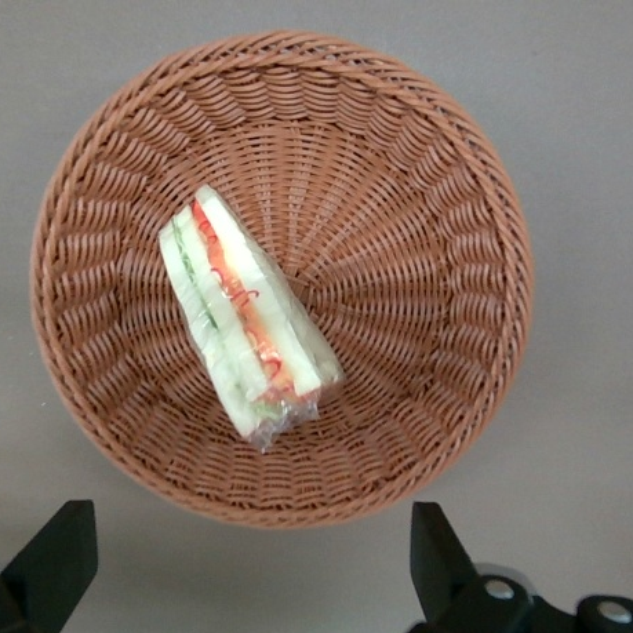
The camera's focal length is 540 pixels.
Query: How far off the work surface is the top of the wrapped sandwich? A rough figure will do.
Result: roughly 130mm
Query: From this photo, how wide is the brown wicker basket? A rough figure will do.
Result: roughly 287mm
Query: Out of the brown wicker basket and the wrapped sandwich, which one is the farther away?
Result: the brown wicker basket
